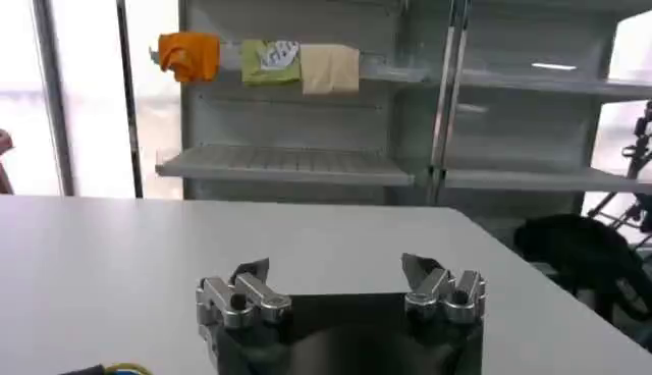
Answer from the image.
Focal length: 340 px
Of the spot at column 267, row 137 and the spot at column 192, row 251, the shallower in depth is the spot at column 192, row 251.
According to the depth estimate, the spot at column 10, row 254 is 40 cm from the camera.
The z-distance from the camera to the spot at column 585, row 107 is 158 cm.
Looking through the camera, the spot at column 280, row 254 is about 45 cm away.
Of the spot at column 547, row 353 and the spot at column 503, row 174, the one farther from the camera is the spot at column 503, row 174.
